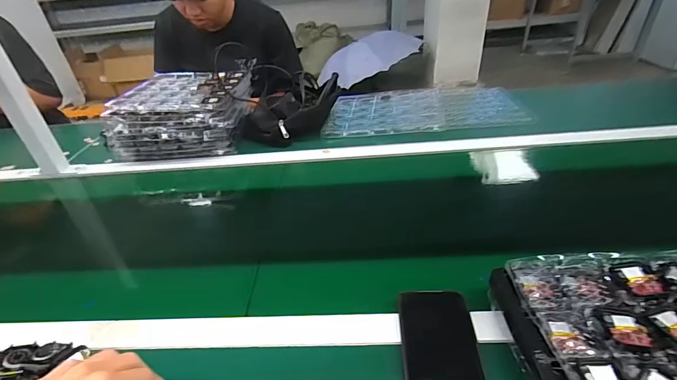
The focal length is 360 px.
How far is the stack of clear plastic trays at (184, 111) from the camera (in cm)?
90.8
